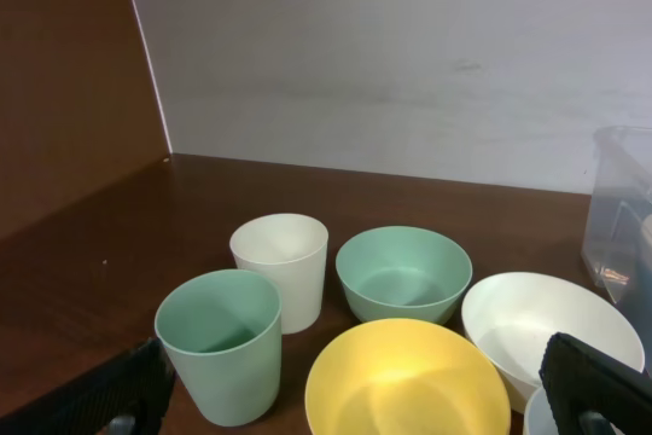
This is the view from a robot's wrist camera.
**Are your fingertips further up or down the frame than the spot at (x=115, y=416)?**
Up

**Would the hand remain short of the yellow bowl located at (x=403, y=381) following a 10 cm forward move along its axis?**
Yes

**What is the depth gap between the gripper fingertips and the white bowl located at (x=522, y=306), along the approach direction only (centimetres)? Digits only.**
20.3

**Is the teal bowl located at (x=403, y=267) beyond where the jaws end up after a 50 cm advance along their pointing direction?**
No

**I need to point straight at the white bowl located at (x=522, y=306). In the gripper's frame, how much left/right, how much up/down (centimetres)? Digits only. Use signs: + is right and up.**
(+14.1, -14.7)

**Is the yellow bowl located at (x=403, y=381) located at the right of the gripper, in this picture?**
Yes

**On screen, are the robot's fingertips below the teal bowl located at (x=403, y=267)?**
Yes

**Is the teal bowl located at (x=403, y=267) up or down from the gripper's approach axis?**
down

